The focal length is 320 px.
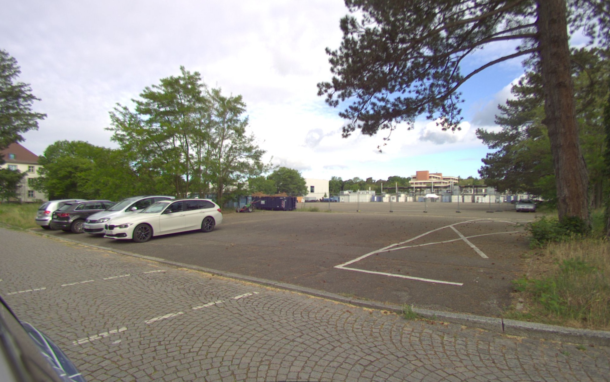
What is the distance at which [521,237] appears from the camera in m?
10.3

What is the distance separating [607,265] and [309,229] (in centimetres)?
959

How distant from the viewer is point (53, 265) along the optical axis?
7404 millimetres

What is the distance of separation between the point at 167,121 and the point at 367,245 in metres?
18.3

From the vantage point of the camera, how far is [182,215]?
12.4m

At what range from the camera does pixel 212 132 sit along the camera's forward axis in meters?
23.6

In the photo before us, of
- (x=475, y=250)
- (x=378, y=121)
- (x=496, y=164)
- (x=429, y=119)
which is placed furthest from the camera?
(x=496, y=164)

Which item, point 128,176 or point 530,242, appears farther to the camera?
point 128,176

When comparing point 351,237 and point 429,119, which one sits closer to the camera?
point 351,237

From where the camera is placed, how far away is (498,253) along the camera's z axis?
7700 millimetres

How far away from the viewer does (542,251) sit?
768 centimetres

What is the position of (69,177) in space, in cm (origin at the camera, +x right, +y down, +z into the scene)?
(-5664, -291, 7774)

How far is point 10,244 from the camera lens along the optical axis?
37.0 feet

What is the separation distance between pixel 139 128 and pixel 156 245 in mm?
13584

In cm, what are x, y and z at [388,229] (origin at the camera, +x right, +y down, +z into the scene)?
(365, 158, 1311)

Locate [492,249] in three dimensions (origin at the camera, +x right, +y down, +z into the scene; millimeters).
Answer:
(4951, 1482, 8160)

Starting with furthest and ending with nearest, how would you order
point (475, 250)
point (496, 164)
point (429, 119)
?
point (496, 164), point (429, 119), point (475, 250)

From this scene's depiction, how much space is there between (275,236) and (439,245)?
5777mm

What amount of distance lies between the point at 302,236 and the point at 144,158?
14060 mm

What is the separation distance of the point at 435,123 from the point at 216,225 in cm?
1104

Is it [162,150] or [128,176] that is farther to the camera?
[162,150]

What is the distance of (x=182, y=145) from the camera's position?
850 inches

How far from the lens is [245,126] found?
2791cm
